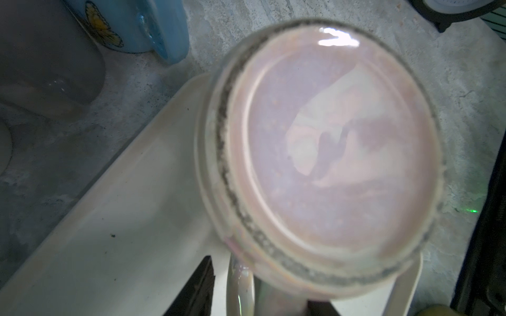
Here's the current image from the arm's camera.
From the camera's perspective, if the gripper moves sideways to knock the blue butterfly mug at pixel 130,25 aside, is the gripper side closest to the blue butterfly mug at pixel 130,25 its right or left?
left
For the quickest grab of the handle at pixel 160,15, should the gripper parked at the left or right edge of the picture be used?
left
To push the blue butterfly mug at pixel 130,25 away from the gripper, which side of it should your hand go on, left or right, as seen from the camera?
right
